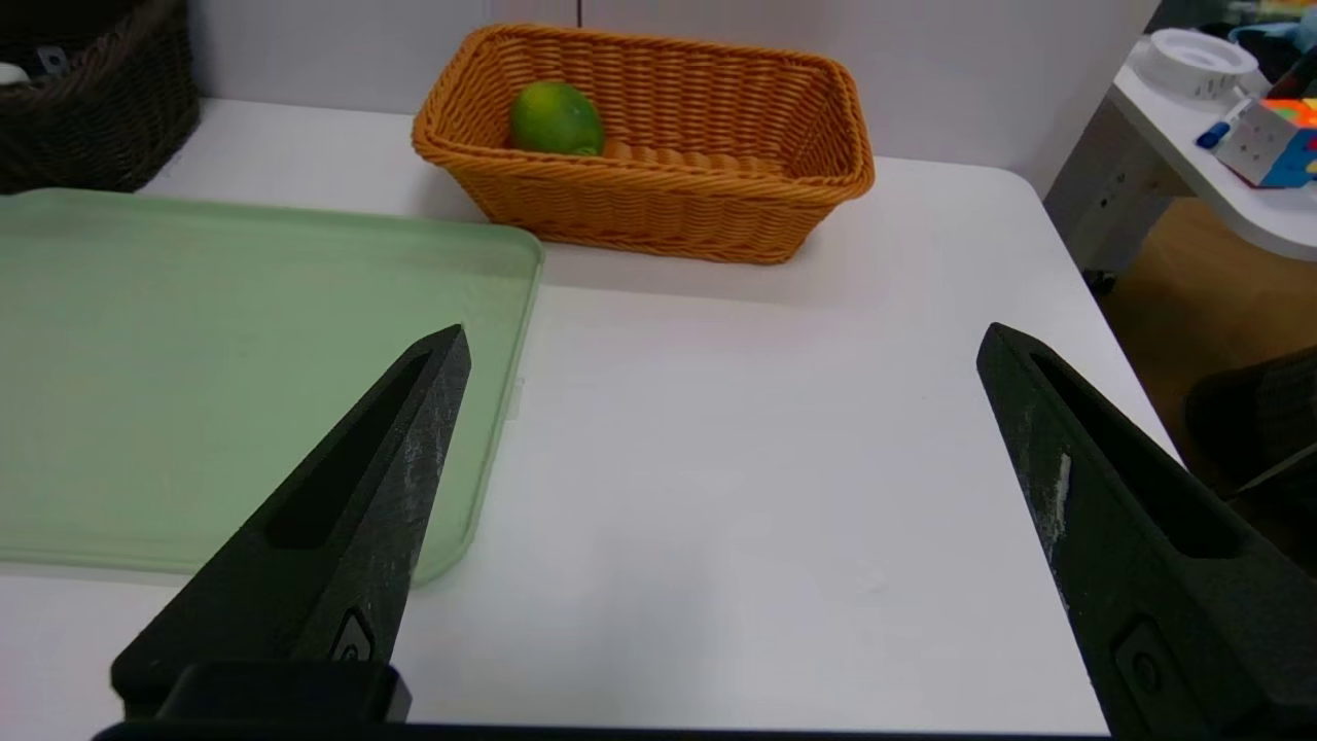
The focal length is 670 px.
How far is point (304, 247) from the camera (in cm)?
46.4
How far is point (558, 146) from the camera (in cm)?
47.7
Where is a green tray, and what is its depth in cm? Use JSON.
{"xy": [155, 360], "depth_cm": 39.2}
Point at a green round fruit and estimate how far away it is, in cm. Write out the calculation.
Location: (557, 117)
Endpoints: (509, 118), (600, 118)
Size in pixels = 600 - 509 = 91 px
True size ~ 6.6 cm
Distance from the camera = focal length * true size / size in pixels = 670 * 6.6 / 91 = 48.6 cm
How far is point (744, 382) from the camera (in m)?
0.413
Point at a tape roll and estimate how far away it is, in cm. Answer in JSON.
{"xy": [1199, 60], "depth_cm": 70.4}
